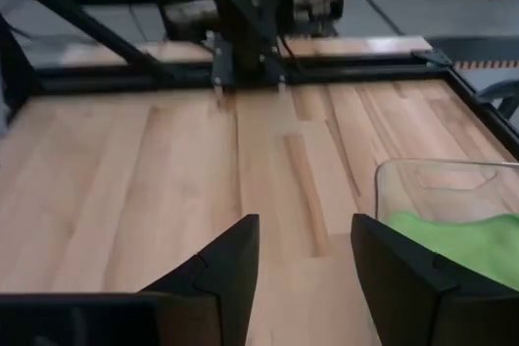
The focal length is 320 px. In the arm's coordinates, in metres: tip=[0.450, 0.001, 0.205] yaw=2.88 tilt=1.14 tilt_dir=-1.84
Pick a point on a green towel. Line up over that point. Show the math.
Green towel: pixel (505, 246)
Spot straight below the gripper: below the picture
Gap right in the picture: about 0.190 m
Gap up in the picture: about 0.084 m
Picture right, in the arm's axes = (cos(yaw), sin(yaw)) = (cos(2.88), sin(2.88)) = (-0.966, 0.259)
Picture up, in the arm's axes = (-sin(yaw), cos(yaw)) = (-0.259, -0.966)
Move = gap right * picture right + gap up * picture up = 0.190 * (-0.966, 0.259) + 0.084 * (-0.259, -0.966) = (-0.205, -0.032) m
Target = tip + move = (0.450, 0.001) + (-0.205, -0.032) = (0.245, -0.031) m
Distance to move = sqrt((-0.205)^2 + (-0.032)^2) = 0.207 m
Lined up before the move (within 0.02 m)? 0.207 >= 0.02, so no
